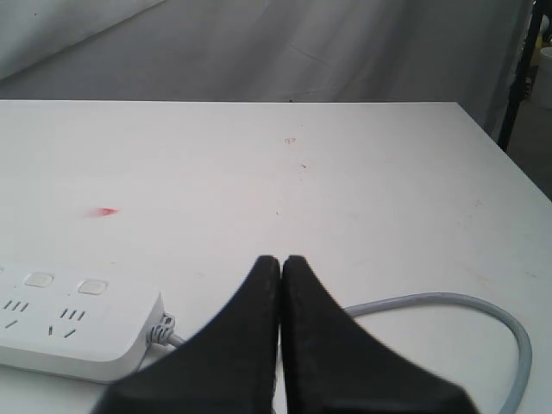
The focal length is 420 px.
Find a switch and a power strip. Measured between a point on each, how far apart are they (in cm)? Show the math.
Switch: pixel (90, 286), depth ~ 31.2 cm
Power strip: pixel (70, 325), depth ~ 28.7 cm
Offset across the image ~ 2.0 cm
Depth offset = 31.2 - 28.7 = 2.5 cm
Total distance = sqrt(offset across the image**2 + depth offset**2) = sqrt(2.0**2 + 2.5**2) = 3.2 cm
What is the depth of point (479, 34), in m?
0.938
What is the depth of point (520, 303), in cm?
34.9
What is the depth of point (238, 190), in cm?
47.4
